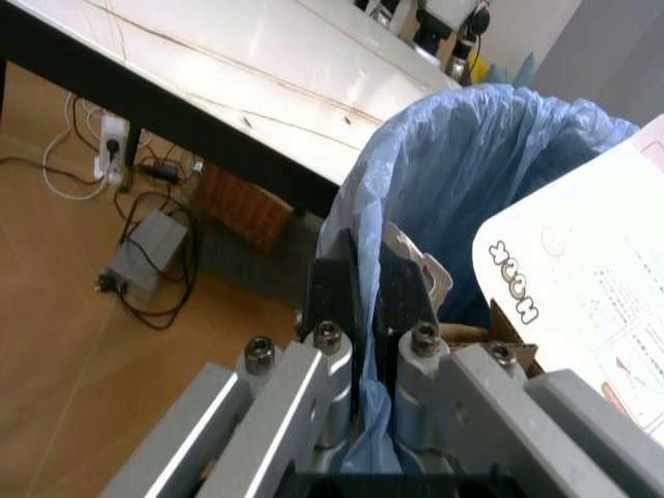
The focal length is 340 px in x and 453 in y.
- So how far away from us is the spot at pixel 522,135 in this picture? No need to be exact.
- About 0.17 m
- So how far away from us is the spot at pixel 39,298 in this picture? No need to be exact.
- About 0.89 m
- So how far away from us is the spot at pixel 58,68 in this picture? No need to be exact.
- About 0.29 m
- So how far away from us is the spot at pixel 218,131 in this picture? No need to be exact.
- About 0.32 m
